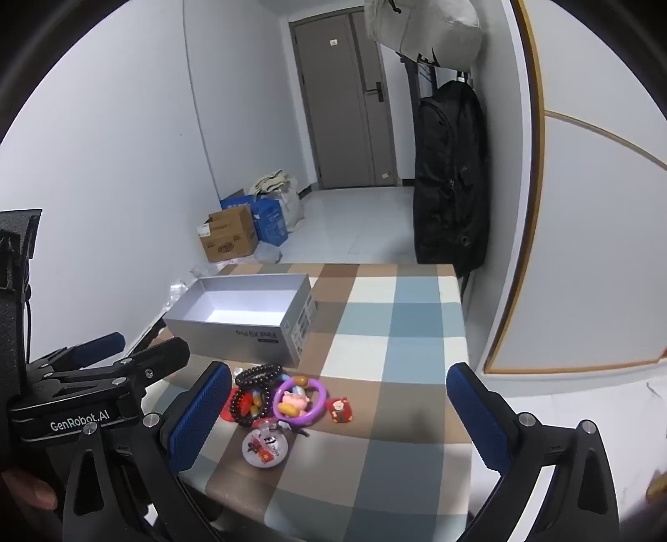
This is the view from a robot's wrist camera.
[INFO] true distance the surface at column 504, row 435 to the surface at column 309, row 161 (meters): 2.734
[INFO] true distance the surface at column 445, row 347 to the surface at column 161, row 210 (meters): 1.264
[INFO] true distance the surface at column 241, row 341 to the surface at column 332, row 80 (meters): 2.587
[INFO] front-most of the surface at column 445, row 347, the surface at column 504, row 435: surface at column 504, row 435
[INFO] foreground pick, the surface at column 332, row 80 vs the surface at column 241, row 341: surface at column 241, row 341
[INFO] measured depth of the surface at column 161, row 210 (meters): 0.958
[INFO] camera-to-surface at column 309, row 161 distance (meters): 2.401
